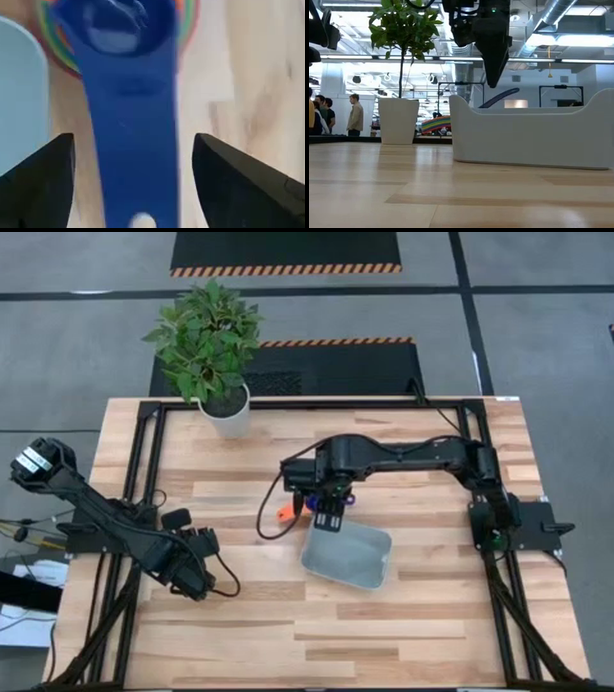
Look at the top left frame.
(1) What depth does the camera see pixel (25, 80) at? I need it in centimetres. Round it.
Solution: 22 centimetres
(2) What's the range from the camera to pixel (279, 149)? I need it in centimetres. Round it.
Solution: 29 centimetres
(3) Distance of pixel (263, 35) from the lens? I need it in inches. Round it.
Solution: 10 inches
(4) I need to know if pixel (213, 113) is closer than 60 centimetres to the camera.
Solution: yes
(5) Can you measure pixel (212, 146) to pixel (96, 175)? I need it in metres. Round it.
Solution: 0.18 metres
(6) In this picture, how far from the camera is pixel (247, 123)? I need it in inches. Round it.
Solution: 11 inches
